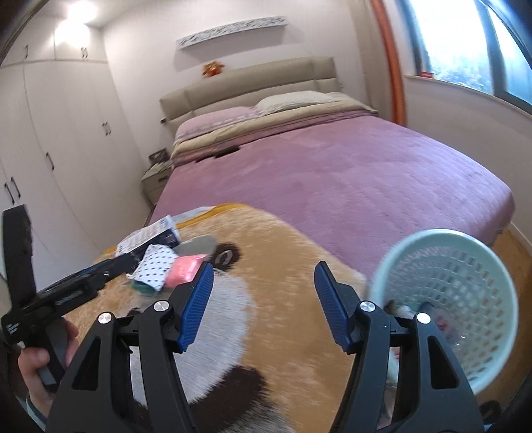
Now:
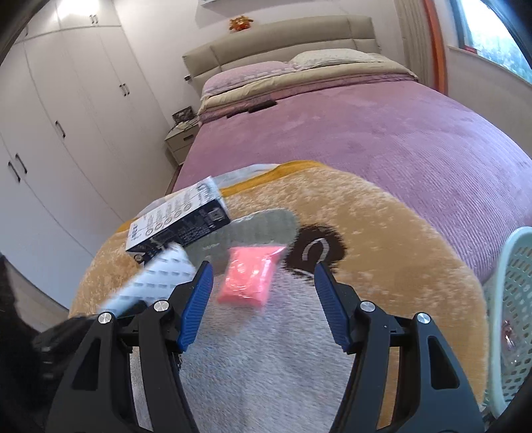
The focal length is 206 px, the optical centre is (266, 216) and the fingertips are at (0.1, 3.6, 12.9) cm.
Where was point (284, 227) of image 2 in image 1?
[208, 245]
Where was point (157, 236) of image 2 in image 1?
[135, 251]
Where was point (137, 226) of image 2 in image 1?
[122, 245]
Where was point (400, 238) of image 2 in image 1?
[276, 248]
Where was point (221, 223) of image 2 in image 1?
[174, 244]
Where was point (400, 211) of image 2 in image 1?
[282, 231]
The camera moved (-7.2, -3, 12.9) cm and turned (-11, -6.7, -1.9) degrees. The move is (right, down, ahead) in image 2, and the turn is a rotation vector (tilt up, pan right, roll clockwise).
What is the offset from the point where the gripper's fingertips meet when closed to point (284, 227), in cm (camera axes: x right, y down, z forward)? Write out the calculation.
In image 1: (208, 245)
Lens distortion: small
Without the rotation = (208, 245) rotated by (11, 6.7, 1.9) degrees = (233, 204)
Shift in x = 233 - 284 = -51 px
Pixels from centre = 233 - 266 = -33 px
Depth = (focal length * move right - pixels from centre * move ahead) / shift = (206 * (-7.2) - (-33) * 12.9) / (-51) = (-1483.2 - (-425.7)) / (-51) = -1057.5 / (-51) = 20.7 cm
Right of the camera = (x - centre x) * depth / focal length = (284 - 266) * 20.7 / 206 = 1.8 cm
Down from the camera = (y - centre y) * depth / focal length = (227 - 216) * 20.7 / 206 = 1.1 cm
Offset = (right, down, depth) - fingertips = (1.8, 1.1, 20.7) - (0.1, 3.6, 12.9) = (1.7, -2.5, 7.8) cm
Would the fingertips close on that exact spot? no
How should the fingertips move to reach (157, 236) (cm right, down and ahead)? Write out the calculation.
In image 1: (135, 251)
Lens distortion: too large to triangulate
Depth ≈ 20.4 cm
Right of the camera ≈ -12.1 cm
Down from the camera ≈ 2.2 cm
Offset = (right, down, depth) - fingertips = (-12.1, 2.2, 20.4) - (0.1, 3.6, 12.9) = (-12.2, -1.4, 7.5) cm
Would the fingertips close on that exact spot? no
